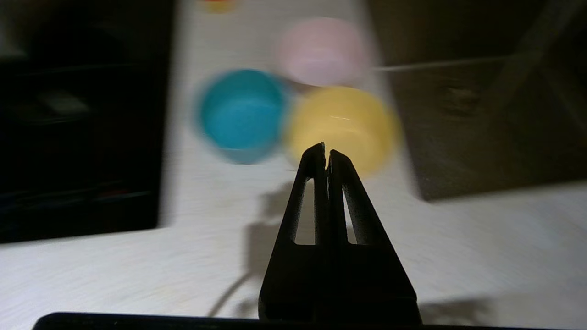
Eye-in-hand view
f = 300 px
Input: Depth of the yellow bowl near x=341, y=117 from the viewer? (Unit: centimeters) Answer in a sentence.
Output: The camera is separated from the yellow bowl near x=341, y=117 by 40.6cm.
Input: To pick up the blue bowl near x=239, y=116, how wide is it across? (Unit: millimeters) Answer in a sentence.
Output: In reality, the blue bowl near x=239, y=116 is 117mm wide.
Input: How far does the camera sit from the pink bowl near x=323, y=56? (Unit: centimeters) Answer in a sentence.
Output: The estimated depth of the pink bowl near x=323, y=56 from the camera is 45.7cm.
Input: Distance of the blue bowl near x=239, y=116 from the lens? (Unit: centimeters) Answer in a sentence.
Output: The estimated depth of the blue bowl near x=239, y=116 from the camera is 40.6cm.
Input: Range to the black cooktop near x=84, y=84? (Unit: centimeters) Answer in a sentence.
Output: In camera coordinates, the black cooktop near x=84, y=84 has a depth of 44.1cm.
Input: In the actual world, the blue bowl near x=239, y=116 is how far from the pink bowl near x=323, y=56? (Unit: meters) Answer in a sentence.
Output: In the real scene, the blue bowl near x=239, y=116 and the pink bowl near x=323, y=56 are separated by 0.164m, point to point.
